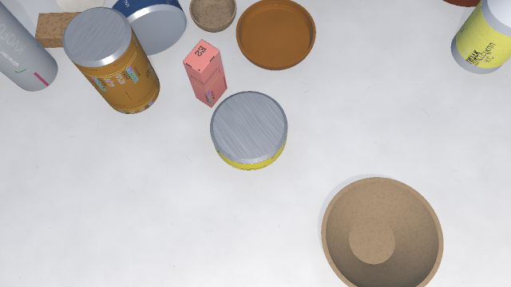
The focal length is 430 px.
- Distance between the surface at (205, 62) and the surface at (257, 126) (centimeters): 8.8
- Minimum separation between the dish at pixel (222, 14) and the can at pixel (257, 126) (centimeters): 9.4
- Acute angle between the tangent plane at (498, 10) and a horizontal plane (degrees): 54
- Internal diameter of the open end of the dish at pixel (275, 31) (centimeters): 9.1
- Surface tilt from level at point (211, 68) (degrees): 90
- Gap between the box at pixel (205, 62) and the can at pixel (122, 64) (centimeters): 4.4
